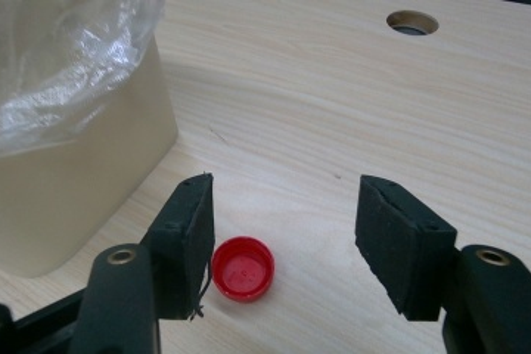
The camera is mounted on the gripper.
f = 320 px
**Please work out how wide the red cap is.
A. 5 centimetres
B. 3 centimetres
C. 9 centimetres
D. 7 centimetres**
B.

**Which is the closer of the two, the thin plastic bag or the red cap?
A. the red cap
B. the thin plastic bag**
B.

